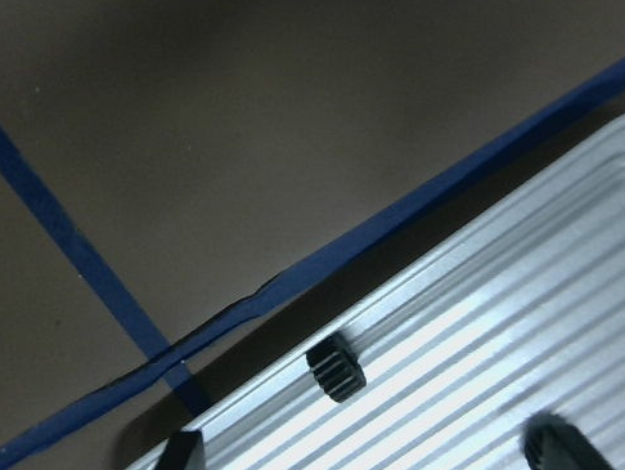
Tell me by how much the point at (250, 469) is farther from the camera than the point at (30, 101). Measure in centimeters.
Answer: Roughly 3.1 cm.
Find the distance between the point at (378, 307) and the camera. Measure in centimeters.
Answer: Roughly 21.8 cm.
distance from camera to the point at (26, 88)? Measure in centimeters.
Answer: Roughly 20.2 cm.
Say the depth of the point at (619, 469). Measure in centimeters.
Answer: Roughly 23.5 cm.
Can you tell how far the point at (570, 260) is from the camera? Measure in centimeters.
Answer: Roughly 21.5 cm.
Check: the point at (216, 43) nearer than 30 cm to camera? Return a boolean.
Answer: True
